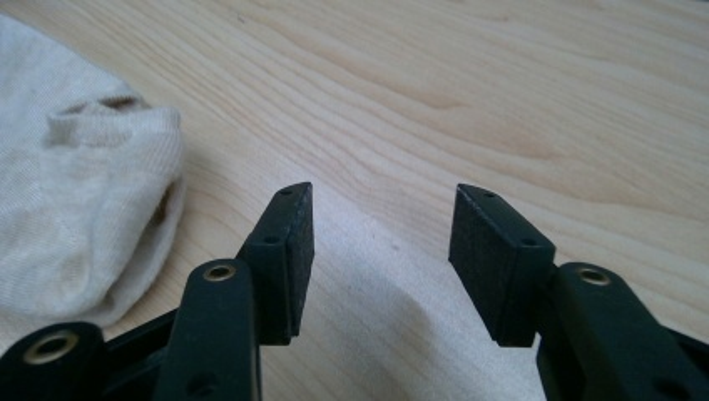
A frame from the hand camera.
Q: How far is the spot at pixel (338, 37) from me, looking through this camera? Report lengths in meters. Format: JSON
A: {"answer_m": 0.210}
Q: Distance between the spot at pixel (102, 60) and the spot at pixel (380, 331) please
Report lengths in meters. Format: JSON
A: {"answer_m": 0.191}
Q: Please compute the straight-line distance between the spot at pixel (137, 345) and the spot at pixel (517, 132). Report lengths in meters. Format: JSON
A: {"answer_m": 0.171}
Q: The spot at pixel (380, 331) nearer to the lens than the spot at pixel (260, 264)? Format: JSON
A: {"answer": false}
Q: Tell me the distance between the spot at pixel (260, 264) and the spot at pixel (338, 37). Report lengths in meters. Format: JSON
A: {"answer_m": 0.176}
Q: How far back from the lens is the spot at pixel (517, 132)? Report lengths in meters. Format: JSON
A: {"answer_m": 0.175}
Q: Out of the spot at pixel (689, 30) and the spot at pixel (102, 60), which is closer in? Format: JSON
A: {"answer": "spot at pixel (102, 60)"}
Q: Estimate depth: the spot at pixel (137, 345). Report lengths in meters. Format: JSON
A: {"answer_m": 0.062}
